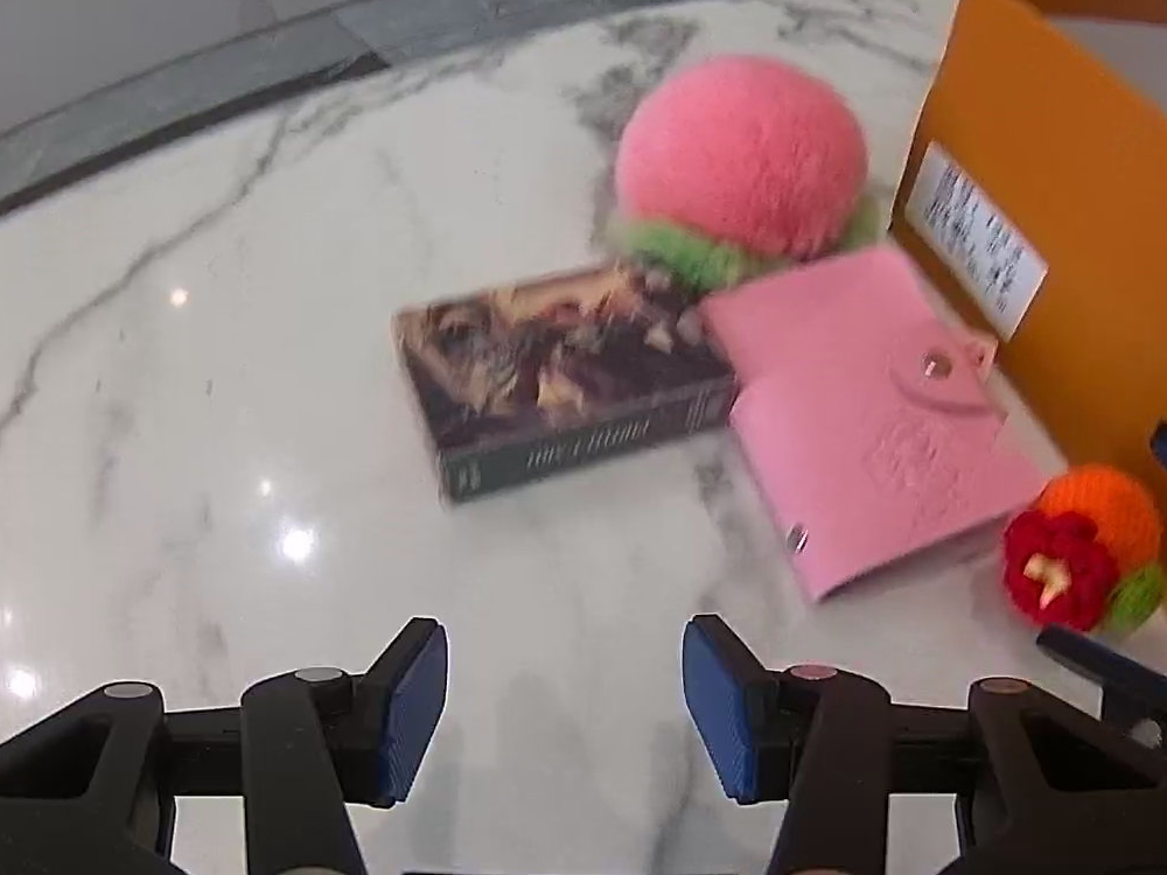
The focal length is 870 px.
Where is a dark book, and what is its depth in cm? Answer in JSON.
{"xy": [549, 375], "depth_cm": 24.1}
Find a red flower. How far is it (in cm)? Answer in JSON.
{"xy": [1061, 575], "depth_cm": 19.6}
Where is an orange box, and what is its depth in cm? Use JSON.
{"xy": [1087, 106], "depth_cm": 20.9}
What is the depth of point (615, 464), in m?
0.252
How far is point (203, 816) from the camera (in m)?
0.183
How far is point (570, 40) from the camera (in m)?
0.414
